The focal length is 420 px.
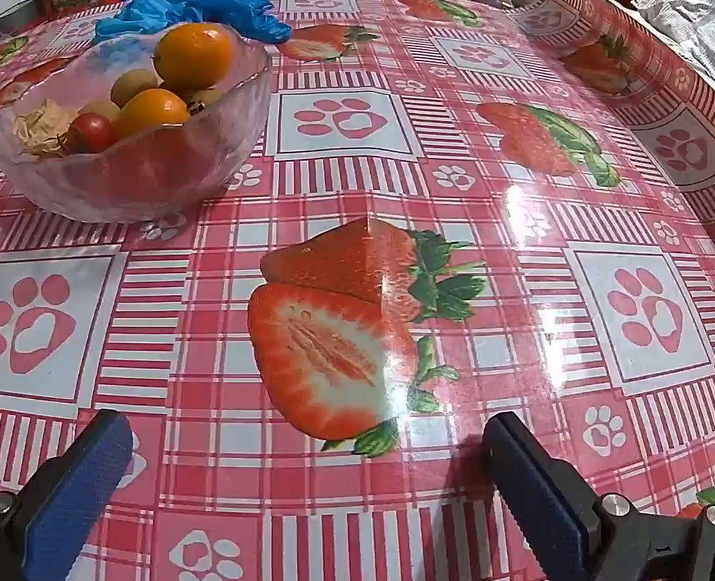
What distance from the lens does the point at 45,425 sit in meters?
0.099

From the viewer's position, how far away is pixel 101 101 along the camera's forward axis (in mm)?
168

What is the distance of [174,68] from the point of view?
0.153 meters

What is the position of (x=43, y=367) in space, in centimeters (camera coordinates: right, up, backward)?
(-10.4, -2.6, -11.0)

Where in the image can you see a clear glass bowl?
[129,182]

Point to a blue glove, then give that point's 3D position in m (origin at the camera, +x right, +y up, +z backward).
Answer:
[200,8], at (-0.124, 0.240, -0.278)

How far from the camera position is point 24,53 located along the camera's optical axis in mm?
288

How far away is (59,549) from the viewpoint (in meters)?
0.055

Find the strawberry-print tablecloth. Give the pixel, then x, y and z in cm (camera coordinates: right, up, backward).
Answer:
[342, 154], at (-0.6, 6.3, -18.6)

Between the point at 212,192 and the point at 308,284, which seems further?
the point at 212,192

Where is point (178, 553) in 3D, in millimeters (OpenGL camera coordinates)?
(-44, -69, -86)

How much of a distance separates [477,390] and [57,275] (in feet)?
0.515

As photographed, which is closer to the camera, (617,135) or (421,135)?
(421,135)

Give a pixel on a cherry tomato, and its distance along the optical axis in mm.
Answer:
(92, 132), 132 mm

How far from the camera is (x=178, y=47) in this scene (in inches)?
5.89

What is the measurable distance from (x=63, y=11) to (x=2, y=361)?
2.032 meters

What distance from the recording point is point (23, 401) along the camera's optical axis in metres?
0.102

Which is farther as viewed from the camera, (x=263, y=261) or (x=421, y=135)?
(x=421, y=135)

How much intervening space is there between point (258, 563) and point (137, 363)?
2.78 inches

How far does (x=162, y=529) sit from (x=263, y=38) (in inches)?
12.38

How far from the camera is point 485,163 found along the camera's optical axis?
7.71 inches
